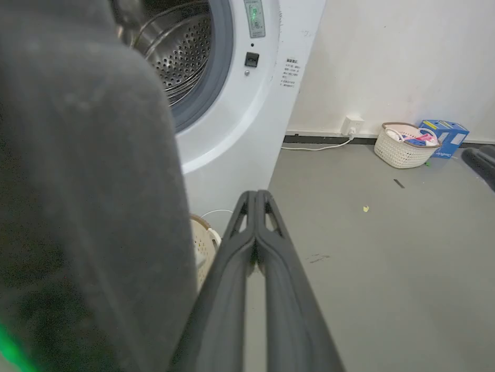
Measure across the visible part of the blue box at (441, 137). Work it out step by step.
True span ≈ 21.5 cm
Endpoints: (438, 156), (445, 121)
Apparent span = sqrt((445 - 438)^2 + (156 - 121)^2) = 36 px
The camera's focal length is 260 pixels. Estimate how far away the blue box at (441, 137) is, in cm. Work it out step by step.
Depth = focal length * true span / apparent span = 260 * 21.5 / 36 = 155.3 cm
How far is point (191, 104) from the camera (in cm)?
44.9
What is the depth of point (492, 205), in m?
1.222
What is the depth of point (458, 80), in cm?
131.6
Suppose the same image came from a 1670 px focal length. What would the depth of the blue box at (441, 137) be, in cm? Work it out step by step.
Depth = focal length * true span / apparent span = 1670 * 21.5 / 36 = 997.4 cm
